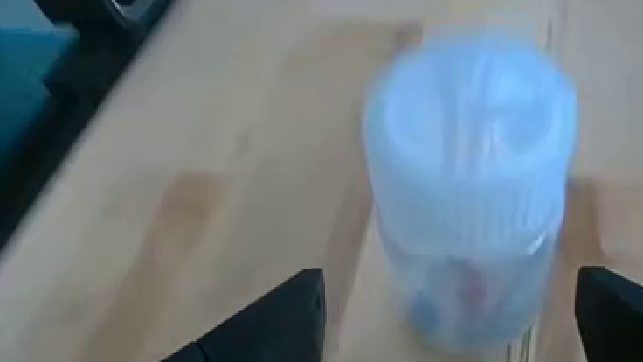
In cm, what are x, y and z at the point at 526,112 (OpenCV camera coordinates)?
(3.0, -1.0, 7.9)

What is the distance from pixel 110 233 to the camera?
155 mm

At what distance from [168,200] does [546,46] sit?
0.12 meters

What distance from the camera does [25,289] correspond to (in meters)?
0.15

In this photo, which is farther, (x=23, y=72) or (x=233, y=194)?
(x=23, y=72)

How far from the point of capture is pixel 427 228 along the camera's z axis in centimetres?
8.6

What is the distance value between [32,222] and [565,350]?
14.0 cm

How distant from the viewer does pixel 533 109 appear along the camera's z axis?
0.08m

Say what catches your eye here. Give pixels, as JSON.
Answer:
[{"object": "clear bottle", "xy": [469, 182]}]

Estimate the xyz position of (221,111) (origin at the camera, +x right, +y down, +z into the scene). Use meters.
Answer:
(-0.029, -0.021, 0.174)

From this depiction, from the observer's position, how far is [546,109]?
79 millimetres

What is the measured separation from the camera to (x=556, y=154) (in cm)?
7.7

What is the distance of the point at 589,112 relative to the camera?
14.6 cm

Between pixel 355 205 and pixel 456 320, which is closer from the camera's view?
pixel 456 320

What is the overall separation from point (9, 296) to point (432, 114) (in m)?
0.12

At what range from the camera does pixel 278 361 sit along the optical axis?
78 mm

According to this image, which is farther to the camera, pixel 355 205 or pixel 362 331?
pixel 355 205

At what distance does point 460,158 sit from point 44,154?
14.1cm
